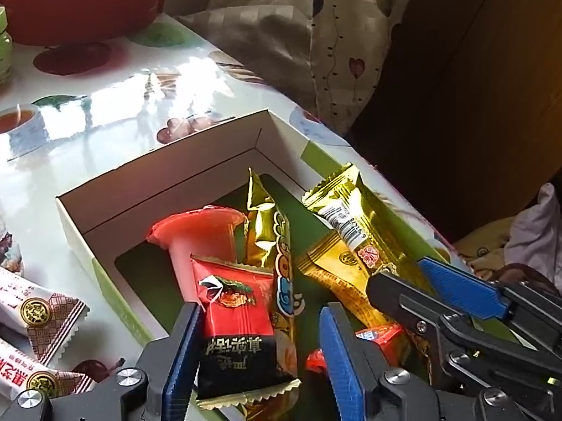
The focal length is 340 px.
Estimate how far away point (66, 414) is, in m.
0.065
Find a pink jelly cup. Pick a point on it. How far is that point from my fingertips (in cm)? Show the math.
Where the fingertips would meet: pixel (258, 314), depth ~ 13.1 cm
Pink jelly cup: pixel (201, 232), depth ~ 14.5 cm
Forward = object depth - fingertip depth = 14.5 - 13.1 = 1.4 cm
Right of the fingertips ~ -2.4 cm
Down from the fingertips ~ -3.2 cm
Straight-line distance = sqrt(forward**2 + right**2 + down**2) = sqrt(1.4**2 + (-2.4)**2 + (-3.2)**2) = 4.2 cm
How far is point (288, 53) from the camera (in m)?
0.551
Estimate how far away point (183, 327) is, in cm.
10.2
